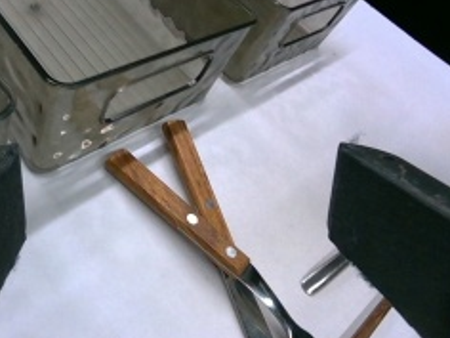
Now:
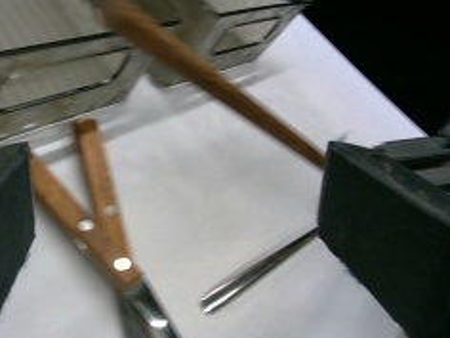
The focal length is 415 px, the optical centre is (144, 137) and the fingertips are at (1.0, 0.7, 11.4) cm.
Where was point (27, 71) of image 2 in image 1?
[131, 83]
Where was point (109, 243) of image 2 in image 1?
[215, 234]
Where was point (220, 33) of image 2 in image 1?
[288, 26]
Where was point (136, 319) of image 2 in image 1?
[246, 302]
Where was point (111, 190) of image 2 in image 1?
[207, 184]
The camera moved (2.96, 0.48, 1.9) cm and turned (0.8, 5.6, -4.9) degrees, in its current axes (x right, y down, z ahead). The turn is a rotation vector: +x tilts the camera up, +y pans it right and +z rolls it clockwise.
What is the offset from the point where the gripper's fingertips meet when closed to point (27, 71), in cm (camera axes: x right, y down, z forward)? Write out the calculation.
Same point in image 1: (131, 83)
Lens distortion: small
Corrected for the turn = (131, 83) rotated by (-0.8, -5.6, 4.9) degrees = (95, 86)
Parallax in x = 95 - 27 = 68 px
Pixels from centre = 95 - 144 = -49 px
Depth = (focal length * move right - pixels from centre * move ahead) / parallax = (415 * 2.96 - (-49) * 1.9) / 68 = (1228.4 - (-93.1)) / 68 = 1321.5 / 68 = 19.4 cm
Right of the camera = (x - centre x) * depth / focal length = (27 - 144) * 19.4 / 415 = -5.5 cm
Down from the camera = (y - centre y) * depth / focal length = (71 - 137) * 19.4 / 415 = -3.1 cm
Offset = (right, down, depth) - fingertips = (-5.5, -3.1, 19.4) - (1.0, 0.7, 11.4) = (-6.5, -3.8, 8.0) cm
Between the fingers? no
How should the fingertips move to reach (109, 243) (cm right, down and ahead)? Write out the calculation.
Same point in image 1: (215, 234)
Lens distortion: small
Corrected for the turn = (215, 234) rotated by (-0.8, -5.6, 4.9) degrees = (165, 243)
Parallax in x = 165 - 109 = 56 px
Pixels from centre = 165 - 144 = 21 px
Depth = (focal length * move right - pixels from centre * move ahead) / parallax = (415 * 2.96 - 21 * 1.9) / 56 = (1228.4 - 39.9) / 56 = 1188.5 / 56 = 21.2 cm
Right of the camera = (x - centre x) * depth / focal length = (109 - 144) * 21.2 / 415 = -1.8 cm
Down from the camera = (y - centre y) * depth / focal length = (243 - 137) * 21.2 / 415 = 5.4 cm
Offset = (right, down, depth) - fingertips = (-1.8, 5.4, 21.2) - (1.0, 0.7, 11.4) = (-2.8, 4.7, 9.8) cm
Between the fingers? no
